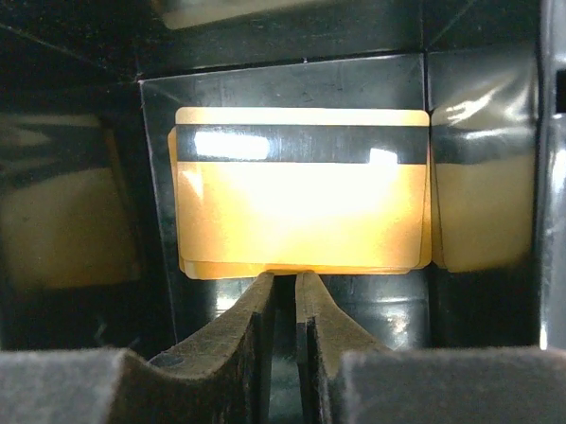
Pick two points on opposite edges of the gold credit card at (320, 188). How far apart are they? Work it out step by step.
True span ≈ 8.8 cm
Endpoints: (176, 193), (428, 186)
Span in the image = √((428 - 176)² + (193 - 186)²) = 252 px
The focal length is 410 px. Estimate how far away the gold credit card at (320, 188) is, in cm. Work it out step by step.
Depth = focal length × true span / span in the image = 410 × 8.8 / 252 = 14.3 cm
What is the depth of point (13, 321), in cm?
8.9
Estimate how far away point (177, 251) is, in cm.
15.2
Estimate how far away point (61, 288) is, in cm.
10.3
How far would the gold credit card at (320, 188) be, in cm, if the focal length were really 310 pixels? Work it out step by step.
Depth = focal length × true span / span in the image = 310 × 8.8 / 252 = 10.8 cm
